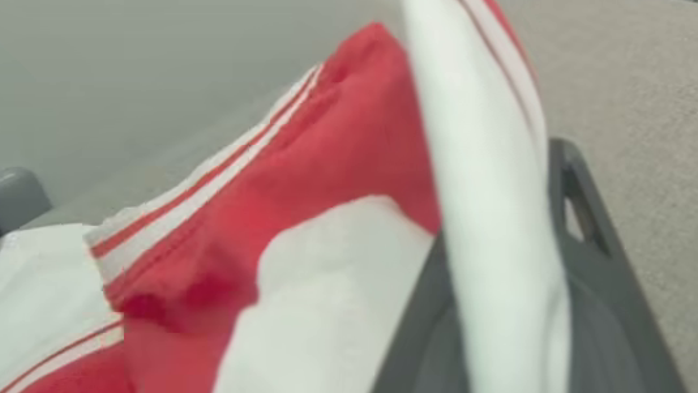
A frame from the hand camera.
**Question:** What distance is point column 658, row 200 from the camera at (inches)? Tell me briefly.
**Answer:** Around 11.4 inches.

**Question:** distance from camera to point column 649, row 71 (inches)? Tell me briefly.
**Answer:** Around 15.1 inches.

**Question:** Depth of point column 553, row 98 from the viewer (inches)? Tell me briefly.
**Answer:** Around 14.5 inches.

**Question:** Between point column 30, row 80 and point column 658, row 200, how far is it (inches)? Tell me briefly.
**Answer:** Straight line: 20.5 inches.

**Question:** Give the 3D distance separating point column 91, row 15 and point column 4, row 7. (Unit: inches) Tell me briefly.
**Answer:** Roughly 2.5 inches.

